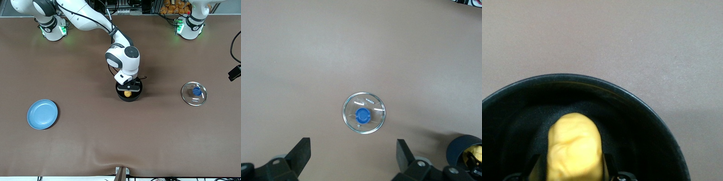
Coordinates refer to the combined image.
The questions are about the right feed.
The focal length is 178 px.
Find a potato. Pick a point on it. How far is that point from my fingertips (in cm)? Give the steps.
Where the fingertips would meet: pixel (572, 162), depth ≈ 16.4 cm
Potato: pixel (574, 147), depth ≈ 13.7 cm
Ahead = object depth - fingertip depth = 13.7 - 16.4 = -2.7 cm
Right of the fingertips ≈ 0.3 cm
Down from the fingertips ≈ -2.1 cm
Distance = sqrt(ahead^2 + right^2 + down^2) = sqrt((-2.7)^2 + 0.3^2 + (-2.1)^2) = 3.4 cm
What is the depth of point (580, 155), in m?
0.135
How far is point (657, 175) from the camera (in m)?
0.155
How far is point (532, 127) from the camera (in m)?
0.196
